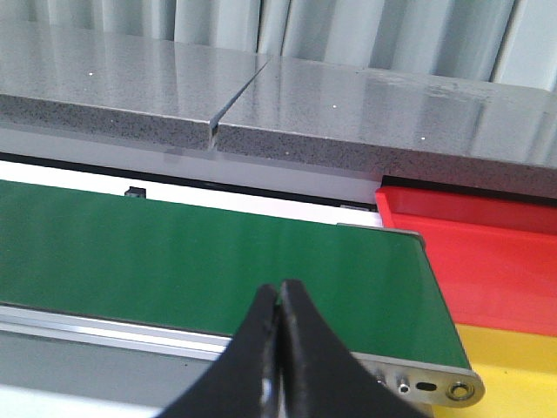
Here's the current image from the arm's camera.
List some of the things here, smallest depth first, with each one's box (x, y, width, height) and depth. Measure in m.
green metal panel: [0, 181, 469, 187]; 0.308 m
yellow plastic bin: [434, 325, 123, 93]; 0.341 m
red plastic bin: [376, 186, 181, 150]; 0.485 m

